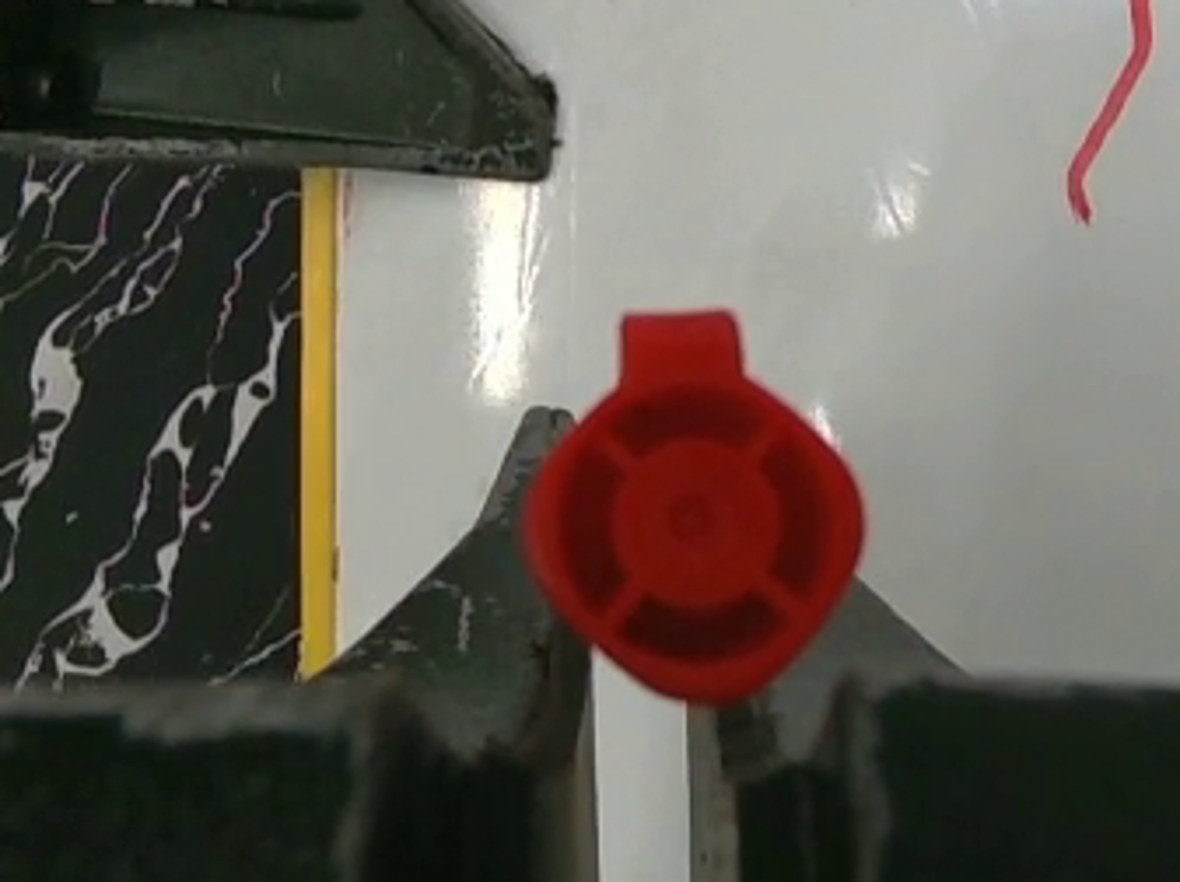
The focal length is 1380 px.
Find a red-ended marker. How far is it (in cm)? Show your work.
Position in the image: (695, 540)
Opposite edges: (574, 626), (789, 411)
Size in pixels = sqrt((789 - 574)**2 + (626 - 411)**2) = 304 px
True size ~ 1.4 cm
Distance from the camera = focal length * true size / size in pixels = 1380 * 1.4 / 304 = 6.4 cm
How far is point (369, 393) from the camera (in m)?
0.22
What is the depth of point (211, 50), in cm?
20.4
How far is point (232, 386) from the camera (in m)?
0.36
